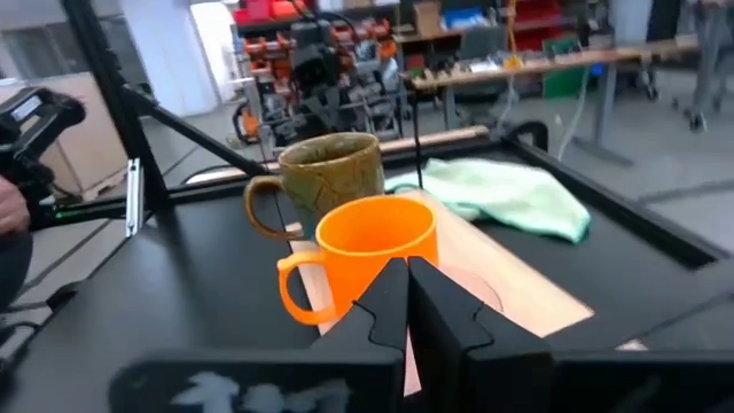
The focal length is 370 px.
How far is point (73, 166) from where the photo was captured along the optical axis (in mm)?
3209

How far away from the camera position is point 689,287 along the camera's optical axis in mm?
324

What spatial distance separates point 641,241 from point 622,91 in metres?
4.287

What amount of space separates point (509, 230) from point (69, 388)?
491mm

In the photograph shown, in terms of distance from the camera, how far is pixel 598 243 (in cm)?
39.8

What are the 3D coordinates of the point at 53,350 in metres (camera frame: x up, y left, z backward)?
(-0.154, 0.343, -0.400)

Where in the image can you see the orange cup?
(373,248)

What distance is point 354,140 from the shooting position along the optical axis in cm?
39.0

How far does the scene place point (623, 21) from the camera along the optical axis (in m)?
2.720

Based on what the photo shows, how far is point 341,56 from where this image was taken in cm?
55.2

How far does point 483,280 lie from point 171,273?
40.6 cm

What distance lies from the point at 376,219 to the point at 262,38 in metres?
2.295

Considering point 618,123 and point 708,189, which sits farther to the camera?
point 618,123

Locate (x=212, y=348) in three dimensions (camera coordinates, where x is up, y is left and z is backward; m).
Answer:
(-0.138, 0.153, -0.363)

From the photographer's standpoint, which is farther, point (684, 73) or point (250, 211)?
point (684, 73)

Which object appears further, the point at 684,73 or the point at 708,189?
the point at 684,73

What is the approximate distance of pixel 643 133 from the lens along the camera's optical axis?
280.3 cm

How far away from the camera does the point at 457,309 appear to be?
71mm
